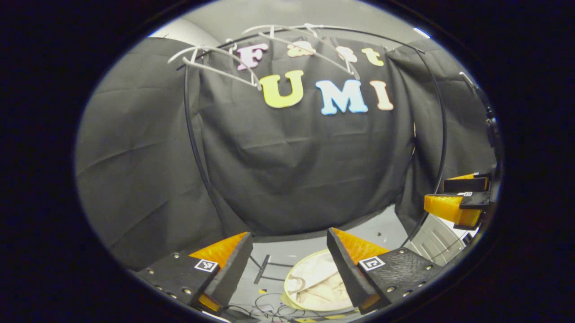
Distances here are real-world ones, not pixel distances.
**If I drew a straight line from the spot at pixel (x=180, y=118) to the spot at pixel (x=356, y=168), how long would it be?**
around 125.2 cm

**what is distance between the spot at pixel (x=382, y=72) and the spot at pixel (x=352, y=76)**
around 29.1 cm

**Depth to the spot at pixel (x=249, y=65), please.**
around 83.3 cm

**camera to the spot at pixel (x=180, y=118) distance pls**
around 72.9 cm

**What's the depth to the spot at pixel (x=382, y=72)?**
around 71.3 cm

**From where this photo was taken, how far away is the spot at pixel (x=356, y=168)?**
around 88.0 cm

